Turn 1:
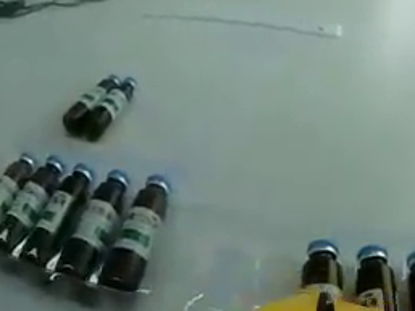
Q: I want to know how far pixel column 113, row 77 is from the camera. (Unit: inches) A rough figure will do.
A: about 11 inches
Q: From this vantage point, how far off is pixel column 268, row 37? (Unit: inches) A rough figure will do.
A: about 16 inches
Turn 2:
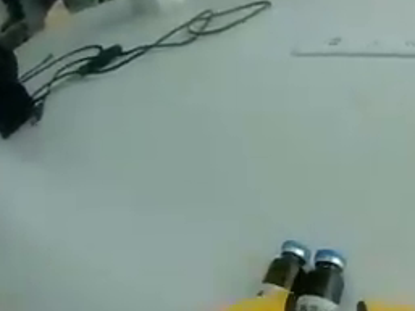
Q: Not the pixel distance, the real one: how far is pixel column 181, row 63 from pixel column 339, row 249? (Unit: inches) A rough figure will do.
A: about 13 inches
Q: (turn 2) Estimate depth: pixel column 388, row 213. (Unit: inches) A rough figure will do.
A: about 6 inches
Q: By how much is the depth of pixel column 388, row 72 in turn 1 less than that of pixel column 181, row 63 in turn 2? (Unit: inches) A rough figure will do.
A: 3 inches
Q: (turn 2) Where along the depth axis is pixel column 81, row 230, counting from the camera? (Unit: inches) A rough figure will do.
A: about 10 inches
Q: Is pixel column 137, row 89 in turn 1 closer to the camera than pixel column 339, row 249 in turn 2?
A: no
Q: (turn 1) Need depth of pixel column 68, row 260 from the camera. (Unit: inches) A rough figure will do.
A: about 6 inches
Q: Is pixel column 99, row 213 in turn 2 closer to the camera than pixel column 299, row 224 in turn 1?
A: no
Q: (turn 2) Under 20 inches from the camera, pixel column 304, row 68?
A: yes
